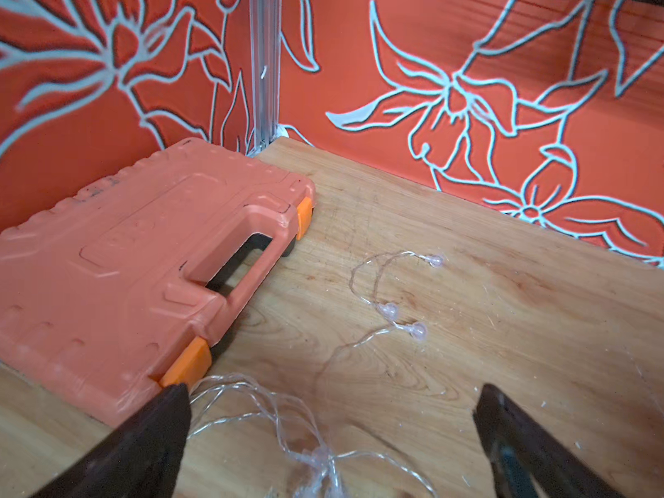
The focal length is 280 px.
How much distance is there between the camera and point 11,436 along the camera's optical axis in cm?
18.6

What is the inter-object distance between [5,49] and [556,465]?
1.181ft

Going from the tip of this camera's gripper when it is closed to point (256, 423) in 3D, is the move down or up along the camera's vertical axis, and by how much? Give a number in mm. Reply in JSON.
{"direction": "down", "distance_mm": 74}

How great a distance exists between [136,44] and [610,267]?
66.8 cm

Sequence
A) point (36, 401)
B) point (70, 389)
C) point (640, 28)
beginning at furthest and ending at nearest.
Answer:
point (640, 28) > point (36, 401) > point (70, 389)

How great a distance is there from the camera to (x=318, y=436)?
21.3 cm

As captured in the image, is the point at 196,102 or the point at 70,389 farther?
the point at 196,102

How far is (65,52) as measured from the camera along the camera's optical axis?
0.752 feet

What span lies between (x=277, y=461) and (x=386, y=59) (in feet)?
1.587

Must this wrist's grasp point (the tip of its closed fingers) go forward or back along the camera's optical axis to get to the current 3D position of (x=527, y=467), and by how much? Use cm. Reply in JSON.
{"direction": "back", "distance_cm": 2.5}

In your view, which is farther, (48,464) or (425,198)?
(425,198)

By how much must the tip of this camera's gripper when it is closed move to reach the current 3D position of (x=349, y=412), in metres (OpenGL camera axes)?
(0.013, -0.075, -0.131)

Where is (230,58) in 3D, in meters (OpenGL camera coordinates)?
(-0.151, 0.266, -0.409)

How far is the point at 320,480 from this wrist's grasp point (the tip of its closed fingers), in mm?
140

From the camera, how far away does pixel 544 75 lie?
0.373 metres

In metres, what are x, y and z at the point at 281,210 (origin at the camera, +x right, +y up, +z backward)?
(-0.052, 0.038, -0.289)

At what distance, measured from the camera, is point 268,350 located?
25.1cm

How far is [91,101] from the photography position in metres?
0.259

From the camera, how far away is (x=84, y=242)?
0.229 metres

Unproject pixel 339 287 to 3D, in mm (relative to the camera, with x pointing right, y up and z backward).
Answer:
(9, -39, -310)

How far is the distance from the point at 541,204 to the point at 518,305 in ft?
0.772

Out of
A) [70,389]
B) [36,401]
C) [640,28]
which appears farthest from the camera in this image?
[640,28]

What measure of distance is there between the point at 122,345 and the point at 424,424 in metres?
0.229

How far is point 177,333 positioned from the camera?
0.191 meters

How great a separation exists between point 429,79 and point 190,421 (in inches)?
18.90

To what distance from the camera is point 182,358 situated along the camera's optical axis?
19.0cm
